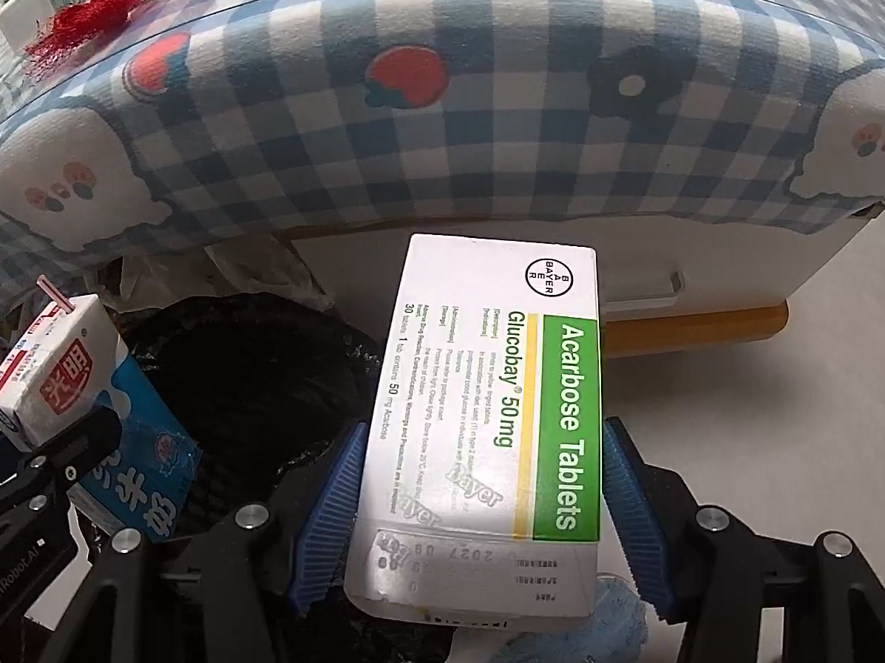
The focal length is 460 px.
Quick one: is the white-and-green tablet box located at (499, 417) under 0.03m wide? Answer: Nope.
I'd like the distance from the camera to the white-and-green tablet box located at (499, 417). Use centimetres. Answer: 11.4cm.
